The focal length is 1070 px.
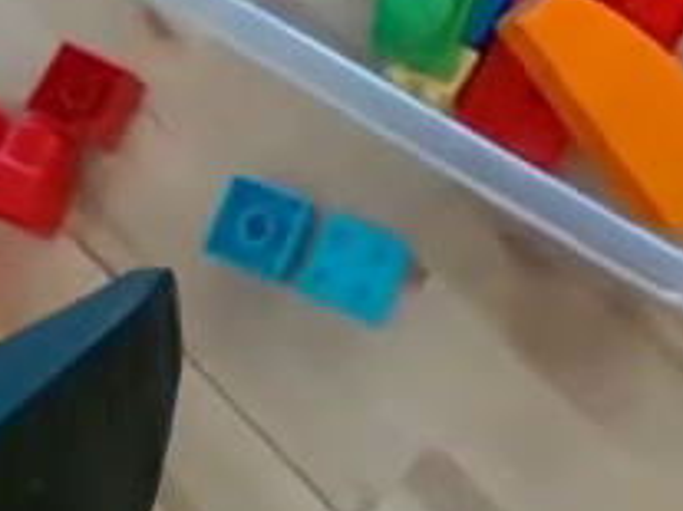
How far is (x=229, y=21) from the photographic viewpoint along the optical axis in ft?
0.910

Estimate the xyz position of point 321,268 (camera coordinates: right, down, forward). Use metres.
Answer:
(-0.006, 0.004, 0.397)

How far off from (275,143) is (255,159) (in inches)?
0.40

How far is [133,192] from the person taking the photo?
0.439 m

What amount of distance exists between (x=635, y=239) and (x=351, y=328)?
176 millimetres

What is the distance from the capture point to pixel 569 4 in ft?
1.135

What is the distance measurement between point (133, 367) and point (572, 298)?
1.051 feet

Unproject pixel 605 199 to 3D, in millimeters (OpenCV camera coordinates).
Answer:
(98, -21, 392)

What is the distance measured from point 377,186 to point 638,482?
14.7cm

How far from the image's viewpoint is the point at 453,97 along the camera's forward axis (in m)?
0.392

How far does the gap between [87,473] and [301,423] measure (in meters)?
0.325

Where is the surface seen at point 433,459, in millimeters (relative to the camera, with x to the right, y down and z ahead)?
(35, 74, 400)

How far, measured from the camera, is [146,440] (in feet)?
0.330

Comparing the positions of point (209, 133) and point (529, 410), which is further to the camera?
point (209, 133)

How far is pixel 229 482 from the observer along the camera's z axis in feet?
1.354

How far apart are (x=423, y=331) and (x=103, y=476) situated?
1.048 feet

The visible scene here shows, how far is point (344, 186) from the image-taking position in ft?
1.387

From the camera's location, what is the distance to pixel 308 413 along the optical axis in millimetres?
411

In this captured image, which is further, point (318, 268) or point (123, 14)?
point (123, 14)

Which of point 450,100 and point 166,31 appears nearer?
point 450,100

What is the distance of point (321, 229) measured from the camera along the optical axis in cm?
40.6
